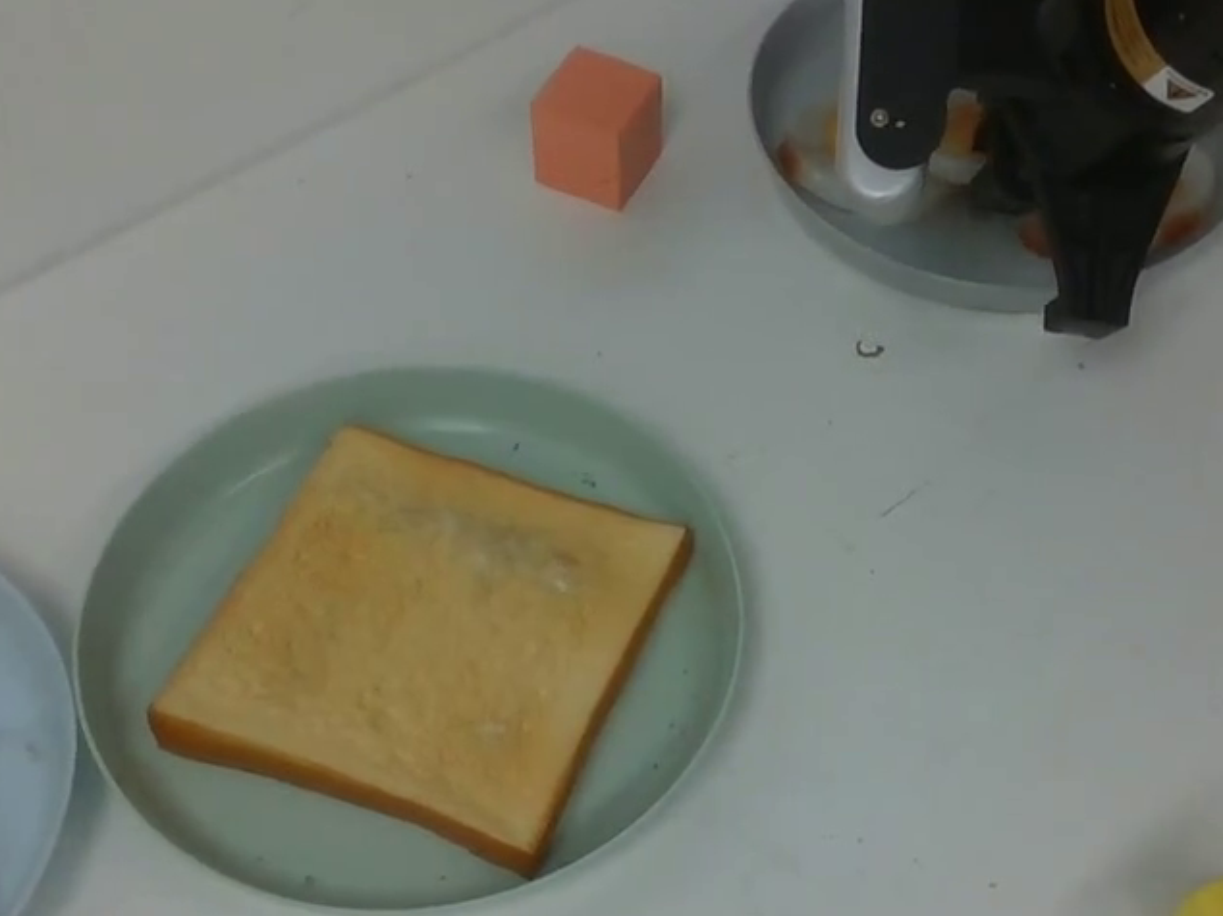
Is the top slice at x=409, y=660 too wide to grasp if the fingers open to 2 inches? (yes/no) Yes
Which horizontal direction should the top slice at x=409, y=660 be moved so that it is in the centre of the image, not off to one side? Right
